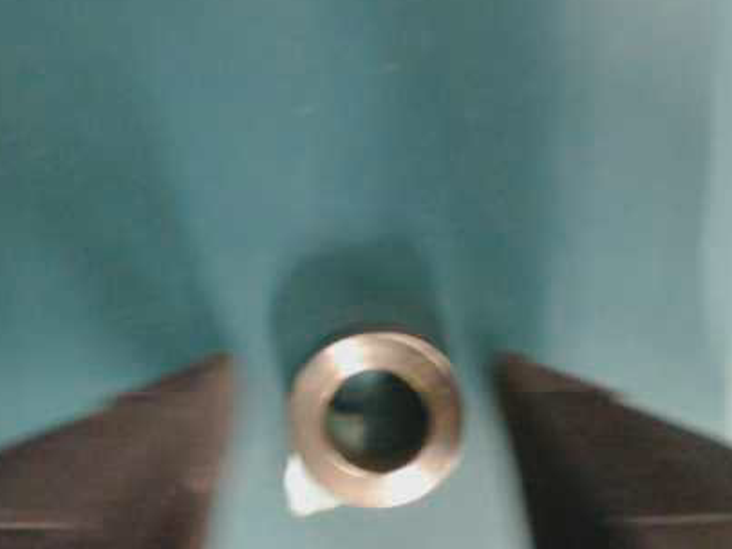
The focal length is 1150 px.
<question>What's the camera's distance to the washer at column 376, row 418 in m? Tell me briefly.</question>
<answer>Around 0.163 metres.</answer>
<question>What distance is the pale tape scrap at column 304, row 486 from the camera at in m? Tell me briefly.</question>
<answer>0.163 metres.</answer>
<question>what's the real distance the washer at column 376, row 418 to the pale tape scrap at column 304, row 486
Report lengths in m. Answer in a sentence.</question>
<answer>The distance is about 0.014 metres.</answer>
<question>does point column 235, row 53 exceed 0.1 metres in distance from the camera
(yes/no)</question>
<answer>yes</answer>
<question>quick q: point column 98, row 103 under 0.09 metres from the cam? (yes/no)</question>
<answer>no</answer>
